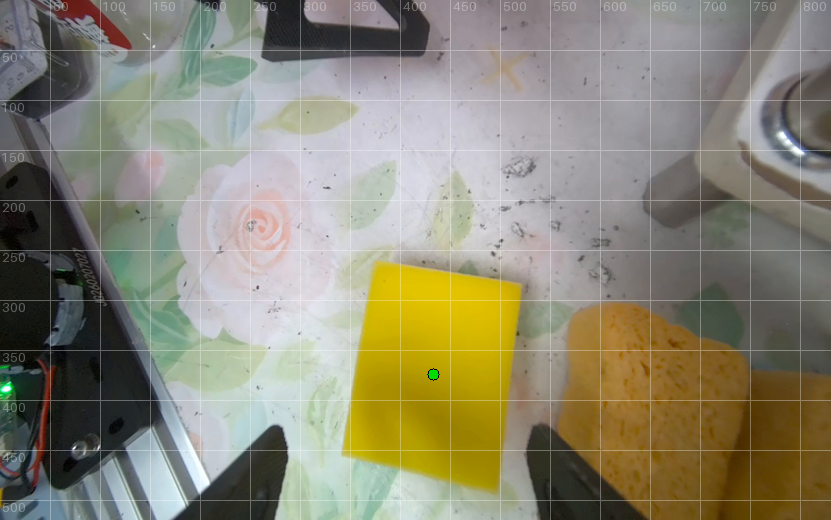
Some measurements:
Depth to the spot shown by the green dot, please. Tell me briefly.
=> Its depth is about 0.130 m.
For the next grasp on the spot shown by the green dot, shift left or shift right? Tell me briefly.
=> Right!
